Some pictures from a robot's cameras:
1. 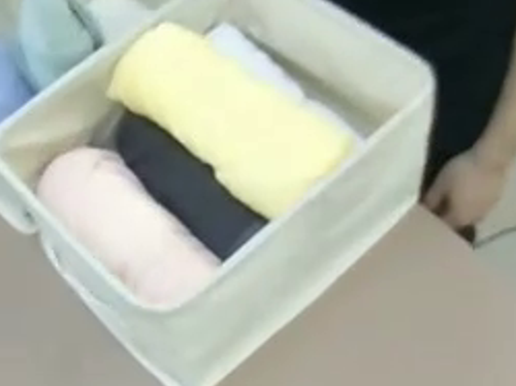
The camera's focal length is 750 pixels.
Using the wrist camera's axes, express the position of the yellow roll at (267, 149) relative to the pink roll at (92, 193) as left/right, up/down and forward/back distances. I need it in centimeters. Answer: right: 12.9 centimeters, up: 2.1 centimeters, back: 7.7 centimeters
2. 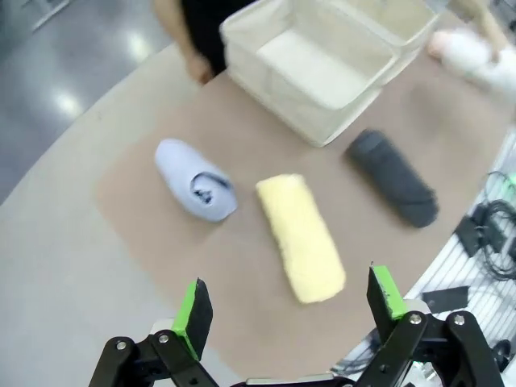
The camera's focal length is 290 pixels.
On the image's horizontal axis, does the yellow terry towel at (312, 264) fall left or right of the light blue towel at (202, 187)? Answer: right
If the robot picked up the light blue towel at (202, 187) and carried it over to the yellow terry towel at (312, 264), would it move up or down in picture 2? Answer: down
